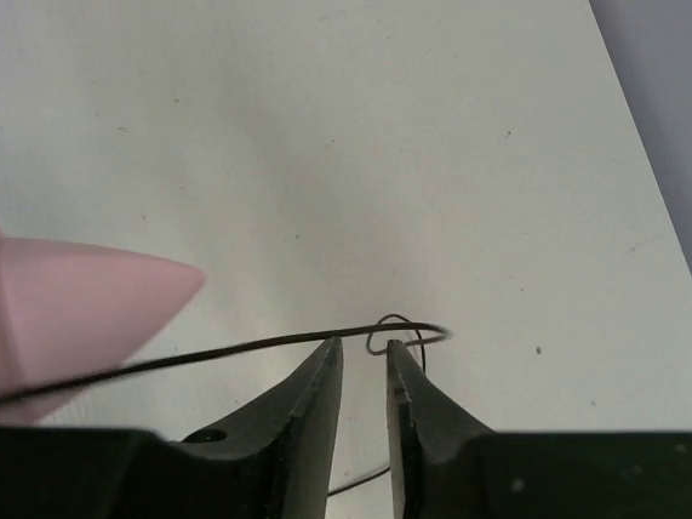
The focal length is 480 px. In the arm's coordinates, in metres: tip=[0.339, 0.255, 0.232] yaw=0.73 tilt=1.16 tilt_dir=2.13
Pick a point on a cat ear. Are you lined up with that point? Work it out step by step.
Cat ear: at (76, 306)
Spot straight below the gripper: (271, 385)
Gap right in the picture ≈ -0.075 m
Gap up in the picture ≈ 0.004 m
Picture right, in the arm's axes = (cos(yaw), sin(yaw)) = (cos(0.73), sin(0.73)) = (0.745, 0.667)
Picture up, in the arm's axes = (-sin(yaw), cos(yaw)) = (-0.667, 0.745)
Move = gap right × picture right + gap up × picture up = -0.075 × (0.745, 0.667) + 0.004 × (-0.667, 0.745) = (-0.059, -0.047) m
Goal = tip + move = (0.339, 0.255) + (-0.059, -0.047) = (0.280, 0.208) m
Length of the move = √((-0.059)² + (-0.047)²) = 0.075 m
Lined up (within 0.02 m)? 0.075 ≥ 0.02, so no
